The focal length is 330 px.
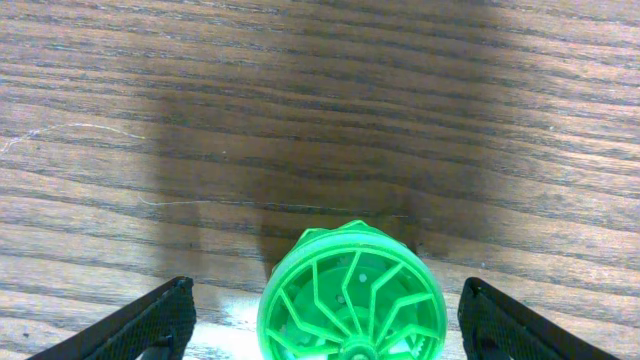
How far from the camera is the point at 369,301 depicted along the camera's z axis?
80 mm

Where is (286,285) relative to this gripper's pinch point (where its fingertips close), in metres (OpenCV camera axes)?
(-0.008, -0.007, -0.013)

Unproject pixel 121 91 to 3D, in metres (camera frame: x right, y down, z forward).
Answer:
(-0.063, -0.028, 0.101)

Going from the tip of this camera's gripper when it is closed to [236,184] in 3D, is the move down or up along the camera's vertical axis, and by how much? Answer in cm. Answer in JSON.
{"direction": "up", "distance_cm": 3.3}

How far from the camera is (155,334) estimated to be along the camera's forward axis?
0.077m

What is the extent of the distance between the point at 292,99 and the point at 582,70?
9.4cm

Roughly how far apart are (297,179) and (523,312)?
0.229ft

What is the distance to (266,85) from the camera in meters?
0.102

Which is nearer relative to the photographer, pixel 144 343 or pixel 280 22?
pixel 144 343

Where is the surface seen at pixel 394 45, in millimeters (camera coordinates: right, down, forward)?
(22, -42, 101)

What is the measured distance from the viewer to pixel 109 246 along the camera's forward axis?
10.7 centimetres

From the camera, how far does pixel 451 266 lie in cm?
11.1

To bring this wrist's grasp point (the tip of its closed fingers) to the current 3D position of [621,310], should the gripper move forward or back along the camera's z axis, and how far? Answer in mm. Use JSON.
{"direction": "forward", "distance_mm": 19}

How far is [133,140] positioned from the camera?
0.338 ft

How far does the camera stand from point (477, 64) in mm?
103

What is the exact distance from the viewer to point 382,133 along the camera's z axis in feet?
0.343

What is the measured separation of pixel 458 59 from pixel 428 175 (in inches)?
1.49

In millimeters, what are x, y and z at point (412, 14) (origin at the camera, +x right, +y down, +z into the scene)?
(28, -52, 100)

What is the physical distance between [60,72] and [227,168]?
5.9 centimetres

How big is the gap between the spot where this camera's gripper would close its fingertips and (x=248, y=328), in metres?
0.034

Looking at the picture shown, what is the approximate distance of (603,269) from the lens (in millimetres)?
112

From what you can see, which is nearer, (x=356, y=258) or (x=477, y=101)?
(x=356, y=258)

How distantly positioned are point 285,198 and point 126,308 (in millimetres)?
52

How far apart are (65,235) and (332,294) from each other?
0.300ft
